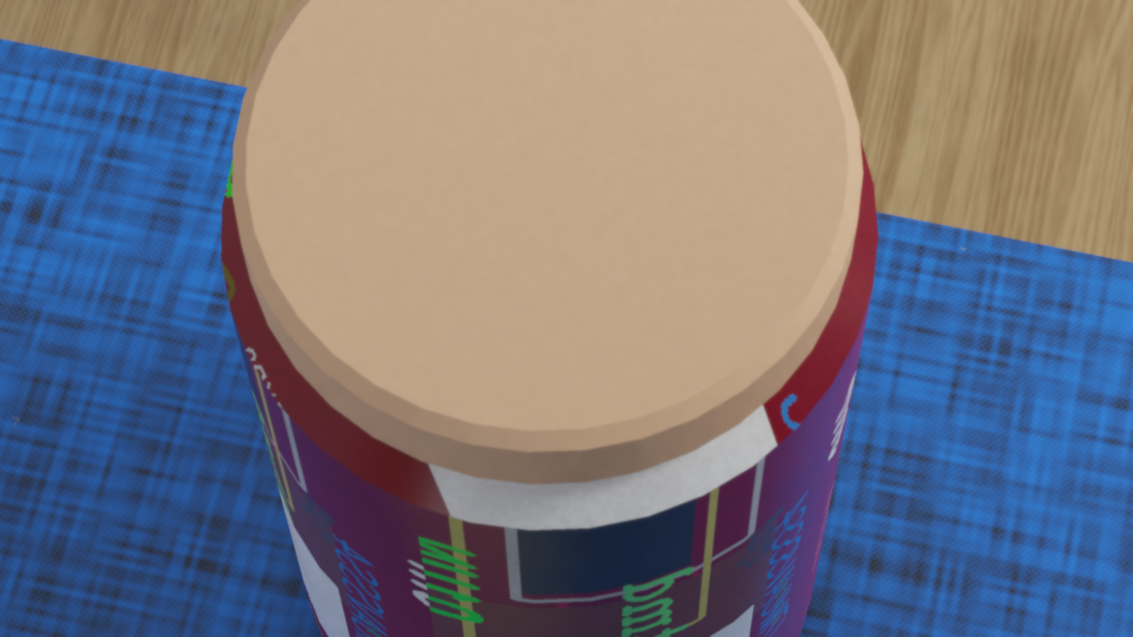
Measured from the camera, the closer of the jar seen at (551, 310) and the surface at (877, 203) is the jar seen at (551, 310).
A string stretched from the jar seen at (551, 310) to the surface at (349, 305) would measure twenty-five millimetres.
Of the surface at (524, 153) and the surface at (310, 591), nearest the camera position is the surface at (524, 153).
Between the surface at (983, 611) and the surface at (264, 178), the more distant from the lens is the surface at (983, 611).
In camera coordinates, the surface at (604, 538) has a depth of three hundred eighty-three millimetres.
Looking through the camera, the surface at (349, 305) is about three hundred seventy millimetres away.
